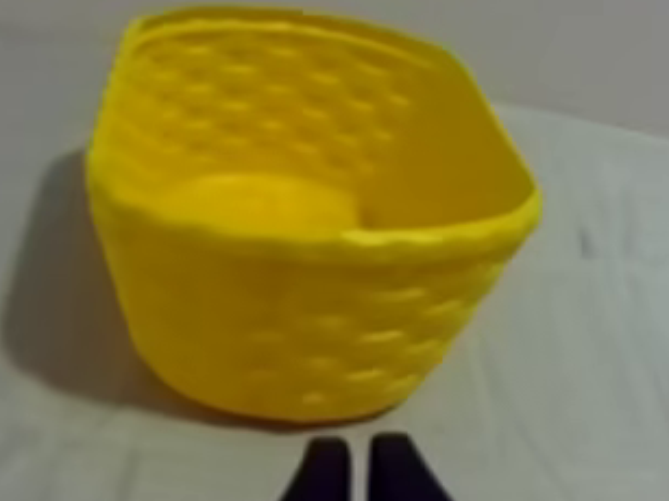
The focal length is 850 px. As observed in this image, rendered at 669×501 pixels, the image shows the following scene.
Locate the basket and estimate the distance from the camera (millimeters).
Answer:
[303,203], 526 millimeters

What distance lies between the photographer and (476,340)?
1.477 ft

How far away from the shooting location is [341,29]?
498 mm

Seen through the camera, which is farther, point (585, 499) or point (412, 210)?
point (412, 210)

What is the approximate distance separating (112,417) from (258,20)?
25.1 centimetres

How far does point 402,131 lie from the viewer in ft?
1.669

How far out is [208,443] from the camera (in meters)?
0.363

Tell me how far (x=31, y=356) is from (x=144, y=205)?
0.134 metres

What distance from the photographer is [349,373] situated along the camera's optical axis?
1.158 ft

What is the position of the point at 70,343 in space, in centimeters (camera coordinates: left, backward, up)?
(13.0, -39.9, -4.5)

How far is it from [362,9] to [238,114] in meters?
0.213

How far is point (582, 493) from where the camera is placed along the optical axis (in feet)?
1.212

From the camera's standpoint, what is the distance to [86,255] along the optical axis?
456 millimetres

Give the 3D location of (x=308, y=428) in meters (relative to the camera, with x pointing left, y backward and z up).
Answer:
(0.012, -0.379, -0.081)

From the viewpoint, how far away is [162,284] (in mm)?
323

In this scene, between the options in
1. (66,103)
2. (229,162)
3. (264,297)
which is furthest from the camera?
(66,103)

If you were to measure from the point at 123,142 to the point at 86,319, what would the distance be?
91mm

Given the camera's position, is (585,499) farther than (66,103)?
No
